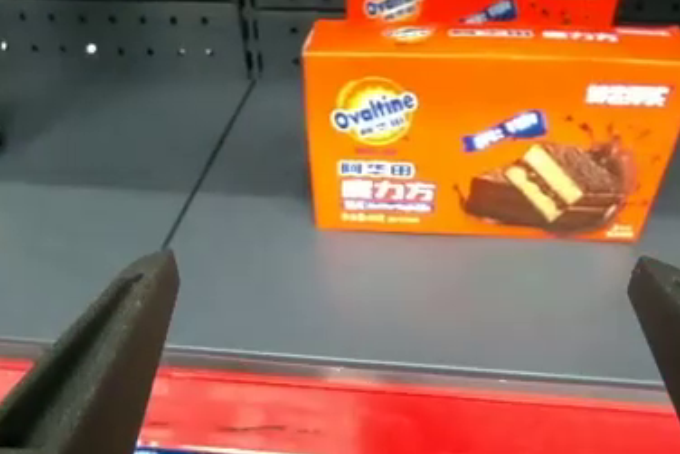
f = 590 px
(1) Is the orange box located at (496, 132) narrow enough to go between the gripper's fingers at their full opening of 7 centimeters?
Solution: no
(2) Would the orange box located at (496, 132) need to be nudged right or left to be horizontally centred in the image?
Solution: left
